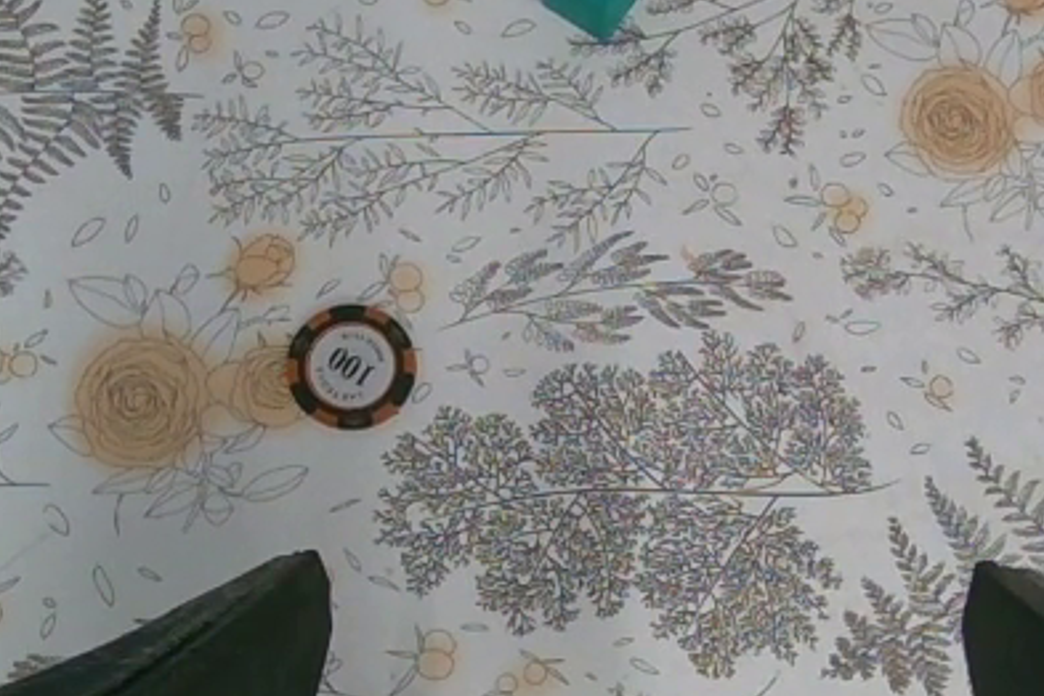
> Suppose a camera move to centre the round token at x=346, y=349 is too large. Which side of centre will the round token at x=346, y=349 end up on, left or right?
Right.
> If x were measured leftward from the right edge, which of the round token at x=346, y=349 and the image centre would have the higher x, the centre or the object?
The object.
